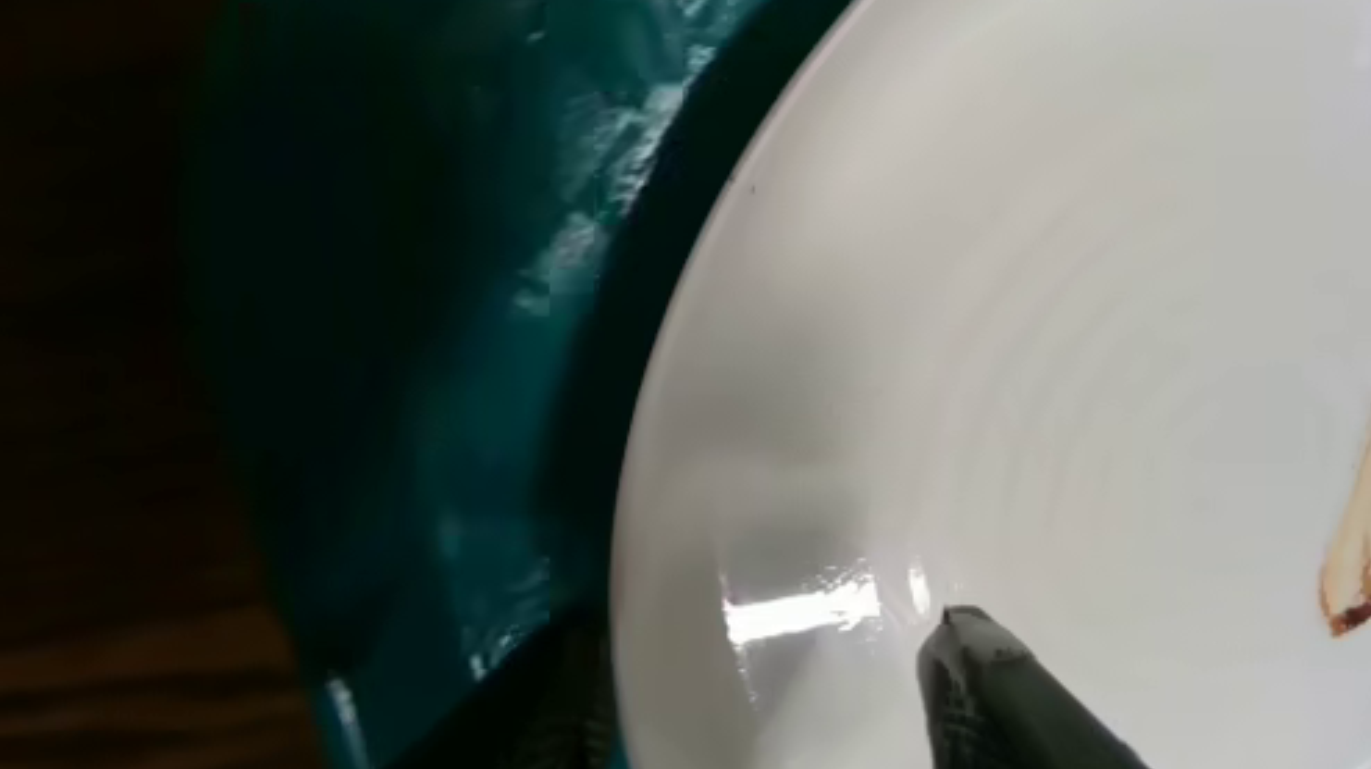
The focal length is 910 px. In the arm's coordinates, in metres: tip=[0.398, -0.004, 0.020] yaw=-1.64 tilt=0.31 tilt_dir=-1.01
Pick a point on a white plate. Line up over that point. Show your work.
White plate: at (1133, 298)
Going straight down, the gripper lands at: (736, 580)
Gap right in the picture ≈ 0.051 m
Gap up in the picture ≈ 0.033 m
Picture right, in the arm's axes = (cos(yaw), sin(yaw)) = (cos(-1.64), sin(-1.64)) = (-0.069, -0.998)
Picture up, in the arm's axes = (-sin(yaw), cos(yaw)) = (0.998, -0.069)
Move = gap right * picture right + gap up * picture up = 0.051 * (-0.069, -0.998) + 0.033 * (0.998, -0.069) = (0.029, -0.053) m
Goal = tip + move = (0.398, -0.004) + (0.029, -0.053) = (0.427, -0.057) m
Distance to move = sqrt(0.029^2 + (-0.053)^2) = 0.060 m
Lined up already (within 0.02 m)? 0.060 >= 0.02, so no
